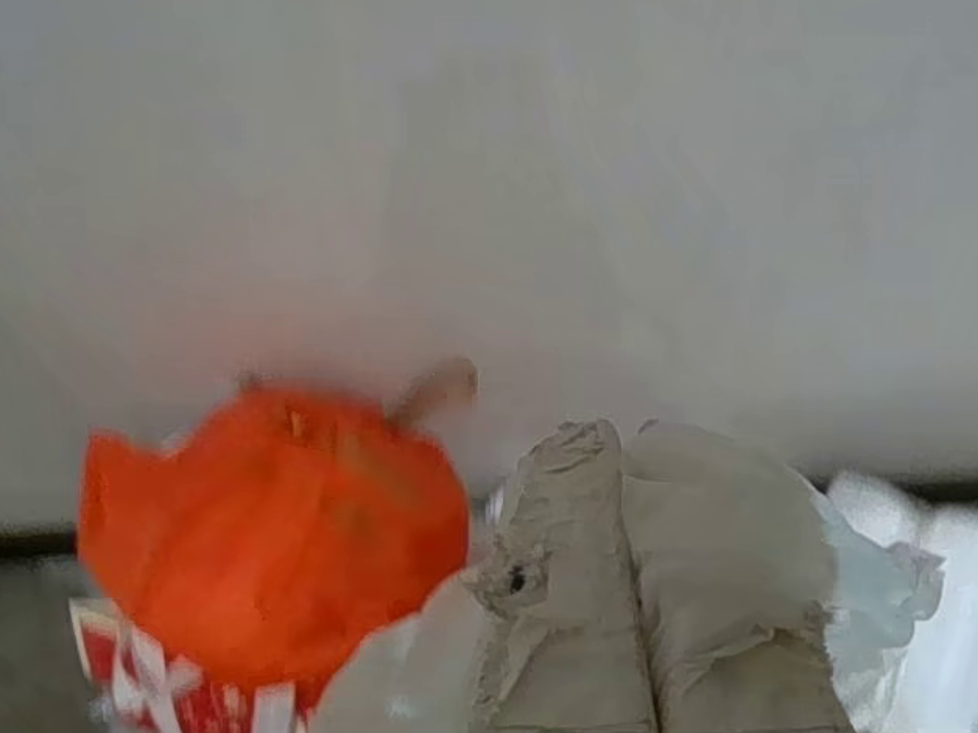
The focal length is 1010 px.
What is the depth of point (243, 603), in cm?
59.0
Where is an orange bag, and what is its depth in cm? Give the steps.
Pixel: (267, 536)
Endpoints: (116, 604), (465, 494)
Apparent span = √((465 − 116)² + (604 − 494)²) = 366 px
True span ≈ 22.8 cm
Depth = focal length × true span ÷ apparent span = 1010 × 22.8 ÷ 366 = 62.9 cm
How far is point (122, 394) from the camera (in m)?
0.719
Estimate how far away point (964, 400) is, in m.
0.775
